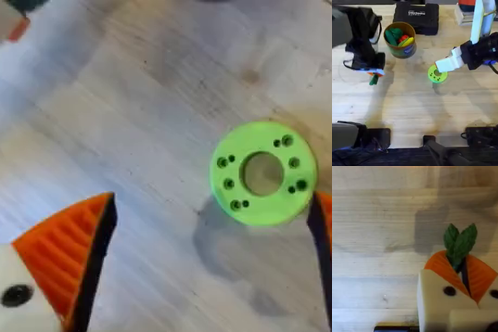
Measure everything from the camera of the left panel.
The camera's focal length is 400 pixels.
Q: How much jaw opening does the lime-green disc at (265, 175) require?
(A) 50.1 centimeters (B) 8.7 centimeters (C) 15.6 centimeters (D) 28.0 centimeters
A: (B) 8.7 centimeters
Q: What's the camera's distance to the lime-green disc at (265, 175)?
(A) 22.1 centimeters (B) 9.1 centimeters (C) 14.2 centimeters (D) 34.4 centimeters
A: (D) 34.4 centimeters
